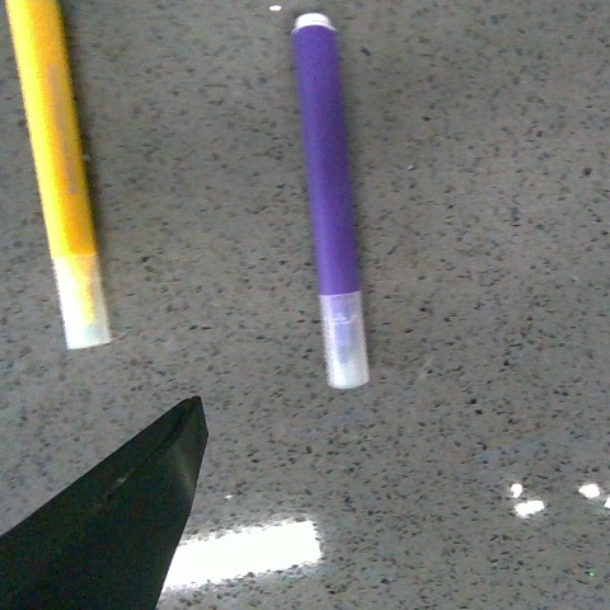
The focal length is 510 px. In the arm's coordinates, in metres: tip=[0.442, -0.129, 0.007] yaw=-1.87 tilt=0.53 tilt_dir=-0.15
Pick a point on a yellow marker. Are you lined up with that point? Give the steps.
Yellow marker: pixel (36, 24)
Going straight down, the gripper lands at: (400, 368)
Error right in the picture ~ -0.128 m
Error up in the picture ~ 0.117 m
Picture right, in the arm's axes = (cos(yaw), sin(yaw)) = (cos(-1.87), sin(-1.87)) = (-0.295, -0.956)
Picture up, in the arm's axes = (-sin(yaw), cos(yaw)) = (0.956, -0.295)
Move = error right * picture right + error up * picture up = -0.128 * (-0.295, -0.956) + 0.117 * (0.956, -0.295) = (0.150, 0.088) m
Target = tip + move = (0.442, -0.129) + (0.150, 0.088) = (0.592, -0.041) m
Length of the move = sqrt(0.150**2 + 0.088**2) = 0.174 m
Lined up (within 0.02 m)? 0.174 >= 0.02, so no
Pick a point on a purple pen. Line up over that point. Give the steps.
Purple pen: pixel (313, 34)
Going straight down, the gripper lands at: (400, 368)
Error right in the picture ~ -0.032 m
Error up in the picture ~ 0.115 m
Picture right, in the arm's axes = (cos(yaw), sin(yaw)) = (cos(-1.87), sin(-1.87)) = (-0.295, -0.956)
Picture up, in the arm's axes = (-sin(yaw), cos(yaw)) = (0.956, -0.295)
Move = error right * picture right + error up * picture up = -0.032 * (-0.295, -0.956) + 0.115 * (0.956, -0.295) = (0.119, -0.003) m
Target = tip + move = (0.442, -0.129) + (0.119, -0.003) = (0.561, -0.132) m
Length of the move = sqrt(0.119**2 + (-0.003)**2) = 0.119 m
Lined up to begin with (within 0.02 m)? 0.119 >= 0.02, so no
